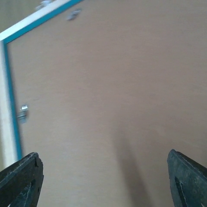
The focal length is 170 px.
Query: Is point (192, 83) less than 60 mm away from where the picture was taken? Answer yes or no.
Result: no
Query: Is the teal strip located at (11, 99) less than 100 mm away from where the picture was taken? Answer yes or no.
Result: no
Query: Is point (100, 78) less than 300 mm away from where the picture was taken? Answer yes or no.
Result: yes
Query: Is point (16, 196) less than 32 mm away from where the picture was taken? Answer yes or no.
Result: no
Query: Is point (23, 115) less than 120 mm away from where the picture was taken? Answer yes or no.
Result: no
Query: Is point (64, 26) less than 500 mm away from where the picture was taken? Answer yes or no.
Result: yes
